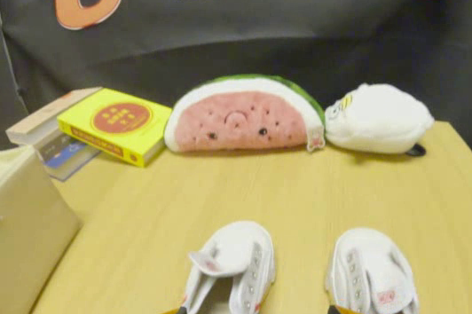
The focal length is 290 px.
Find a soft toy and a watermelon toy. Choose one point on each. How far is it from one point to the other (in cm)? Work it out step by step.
Soft toy: at (380, 119), depth ≈ 44.4 cm
Watermelon toy: at (242, 116), depth ≈ 48.6 cm
Difference in the image plane ≈ 23.4 cm
Depth difference = 48.6 - 44.4 = 4.2 cm
Straight-line distance = sqrt(difference in the image plane^2 + depth difference^2) = sqrt(23.4^2 + 4.2^2) = 23.8 cm
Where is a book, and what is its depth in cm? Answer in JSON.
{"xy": [114, 124], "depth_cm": 53.9}
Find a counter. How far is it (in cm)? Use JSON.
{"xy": [264, 198], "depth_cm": 43.3}
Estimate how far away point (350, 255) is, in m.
0.25
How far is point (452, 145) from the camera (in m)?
0.53
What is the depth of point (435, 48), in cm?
60.1
